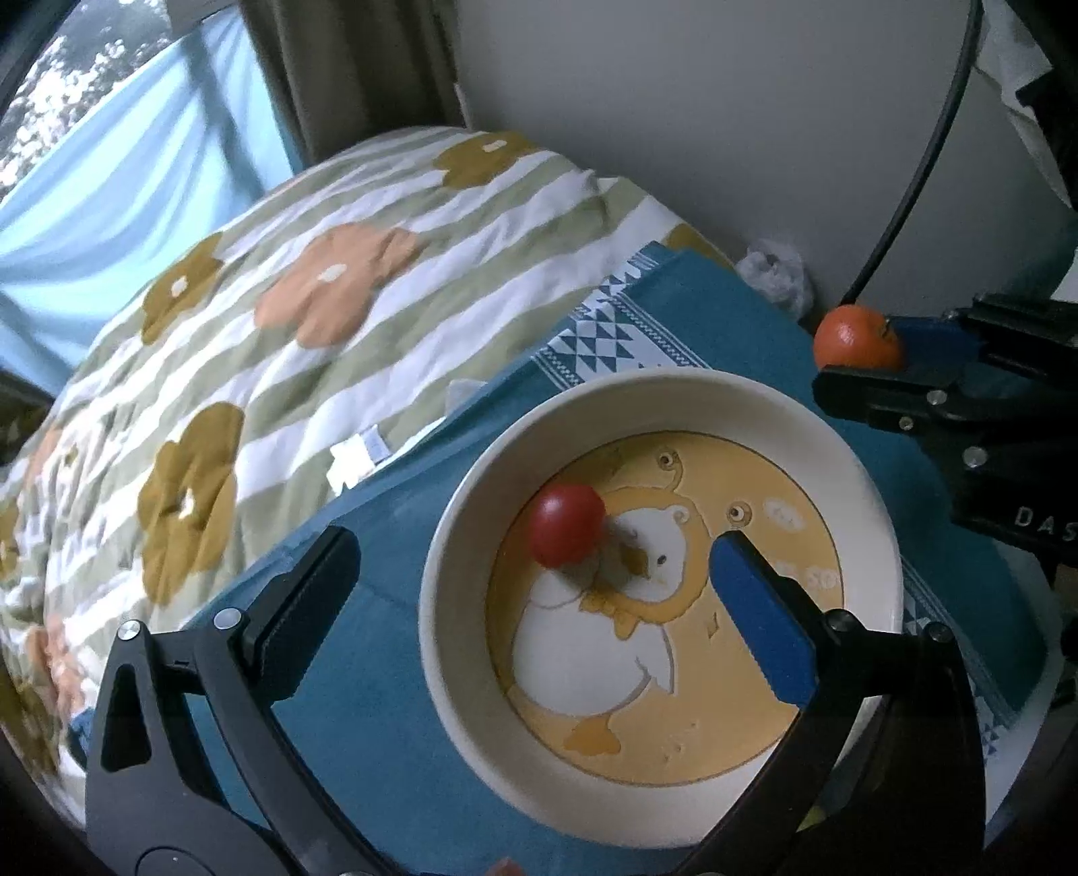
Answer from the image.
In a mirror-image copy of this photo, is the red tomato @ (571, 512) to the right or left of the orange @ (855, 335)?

right

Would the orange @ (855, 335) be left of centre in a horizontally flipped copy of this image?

yes

